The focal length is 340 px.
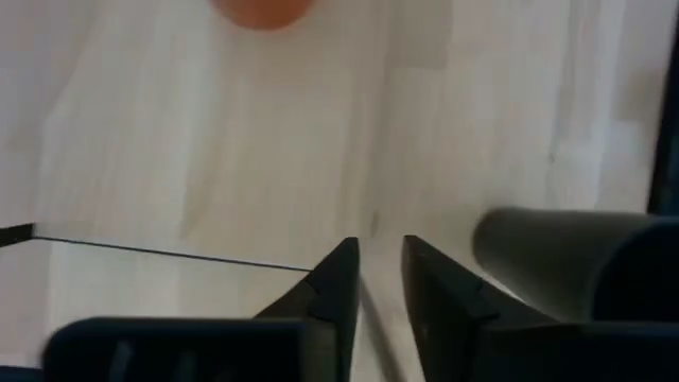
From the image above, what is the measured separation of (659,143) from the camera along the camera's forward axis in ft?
0.99

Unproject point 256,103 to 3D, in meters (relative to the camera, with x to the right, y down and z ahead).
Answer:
(-0.066, -0.069, 0.259)

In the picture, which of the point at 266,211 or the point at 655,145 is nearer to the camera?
the point at 266,211

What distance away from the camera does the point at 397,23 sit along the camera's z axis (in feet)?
0.89

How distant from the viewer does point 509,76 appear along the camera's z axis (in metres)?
0.28

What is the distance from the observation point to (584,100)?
11.56 inches

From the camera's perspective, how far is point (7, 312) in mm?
252

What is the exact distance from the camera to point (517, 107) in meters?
0.29

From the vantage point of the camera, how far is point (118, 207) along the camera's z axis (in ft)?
0.82

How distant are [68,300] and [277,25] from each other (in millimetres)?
259

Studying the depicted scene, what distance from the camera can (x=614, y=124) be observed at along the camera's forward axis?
0.30m

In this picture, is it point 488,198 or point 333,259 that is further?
point 488,198

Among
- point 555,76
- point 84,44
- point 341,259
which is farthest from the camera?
point 555,76

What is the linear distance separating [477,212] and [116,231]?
0.28 metres

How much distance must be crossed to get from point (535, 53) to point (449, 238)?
0.17 m

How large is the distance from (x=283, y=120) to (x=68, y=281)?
0.665 feet

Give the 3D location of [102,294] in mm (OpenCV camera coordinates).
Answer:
(-183, 76, 259)
